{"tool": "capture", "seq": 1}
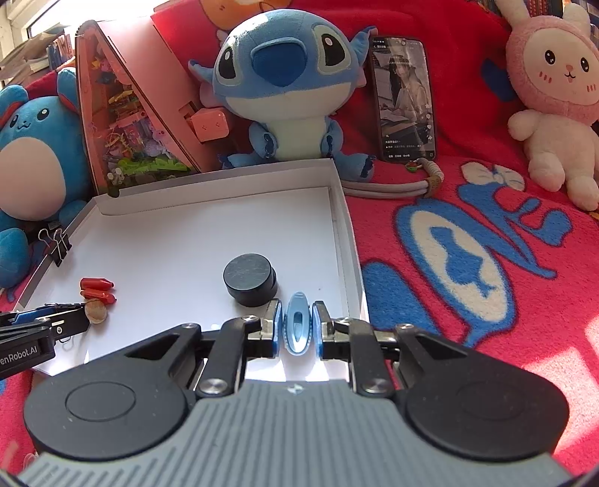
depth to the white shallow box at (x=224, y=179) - 11 inches.
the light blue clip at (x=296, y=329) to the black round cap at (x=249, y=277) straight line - 2 inches.
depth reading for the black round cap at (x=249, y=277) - 7 inches.
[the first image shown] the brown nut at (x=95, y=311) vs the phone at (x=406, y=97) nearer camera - The brown nut.
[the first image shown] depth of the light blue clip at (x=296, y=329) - 6 inches.
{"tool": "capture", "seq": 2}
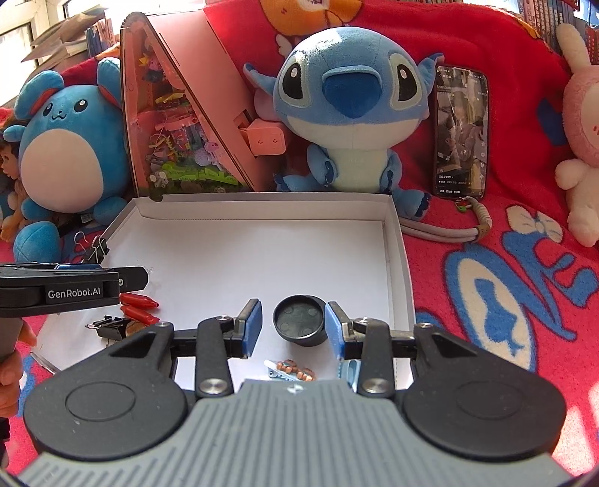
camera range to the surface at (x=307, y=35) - 10 inches.
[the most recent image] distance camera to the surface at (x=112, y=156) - 11 inches.
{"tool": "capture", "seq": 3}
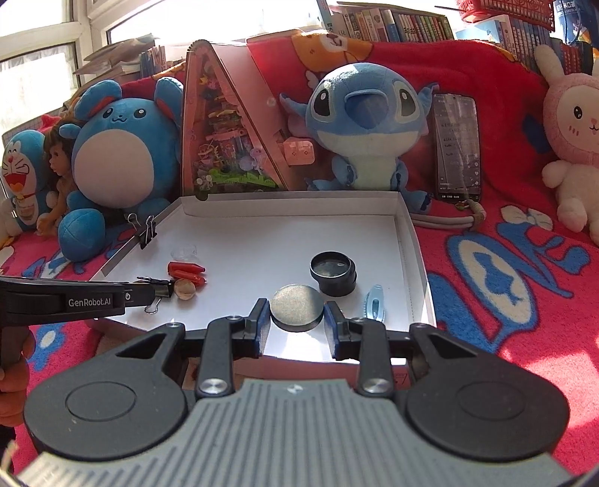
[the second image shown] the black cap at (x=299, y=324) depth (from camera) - 7 inches.
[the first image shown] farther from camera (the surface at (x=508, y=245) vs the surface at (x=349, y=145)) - The surface at (x=349, y=145).
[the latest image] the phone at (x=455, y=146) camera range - 13 inches.
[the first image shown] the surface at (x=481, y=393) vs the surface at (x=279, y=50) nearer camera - The surface at (x=481, y=393).
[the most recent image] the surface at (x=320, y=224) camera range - 13 inches.
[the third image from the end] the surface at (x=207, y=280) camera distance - 8 inches.
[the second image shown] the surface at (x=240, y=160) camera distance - 11 inches.
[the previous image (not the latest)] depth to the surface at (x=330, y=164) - 10 inches.
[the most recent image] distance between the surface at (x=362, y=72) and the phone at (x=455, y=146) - 7 inches.
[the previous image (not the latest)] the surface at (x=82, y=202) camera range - 11 inches.
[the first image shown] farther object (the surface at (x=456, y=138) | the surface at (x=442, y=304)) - The surface at (x=456, y=138).
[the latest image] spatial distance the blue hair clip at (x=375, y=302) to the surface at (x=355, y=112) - 8 inches.
